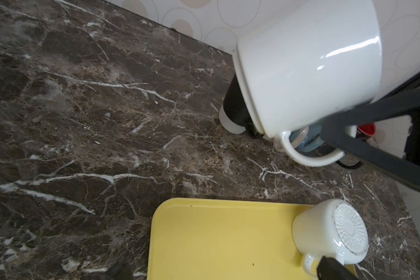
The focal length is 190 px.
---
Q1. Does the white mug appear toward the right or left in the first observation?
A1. right

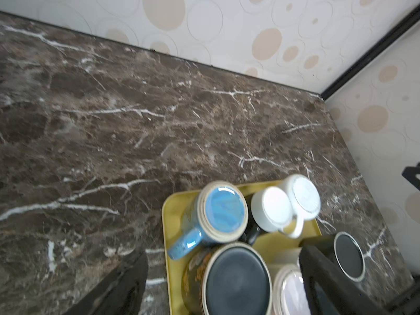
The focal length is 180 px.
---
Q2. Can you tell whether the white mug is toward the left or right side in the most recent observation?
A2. right

